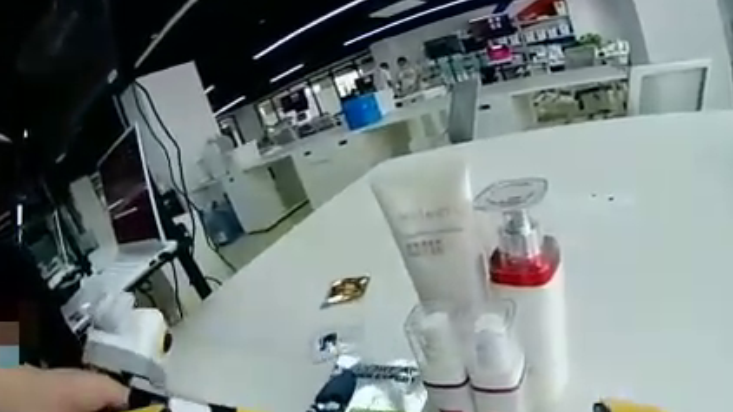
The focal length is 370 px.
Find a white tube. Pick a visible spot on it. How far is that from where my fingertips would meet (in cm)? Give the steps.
Where the fingertips would meet: at (411, 399), depth ≈ 12.8 cm
White tube: at (422, 193), depth ≈ 20.4 cm
Ahead = object depth - fingertip depth = 20.4 - 12.8 = 7.6 cm
Right of the fingertips ≈ 1.2 cm
Down from the fingertips ≈ -8.7 cm
Straight-line distance = √(ahead² + right² + down²) = √(7.6² + 1.2² + (-8.7)²) = 11.6 cm
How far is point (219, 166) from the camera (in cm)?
374.8
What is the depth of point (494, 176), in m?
0.73
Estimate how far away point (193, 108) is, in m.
4.06
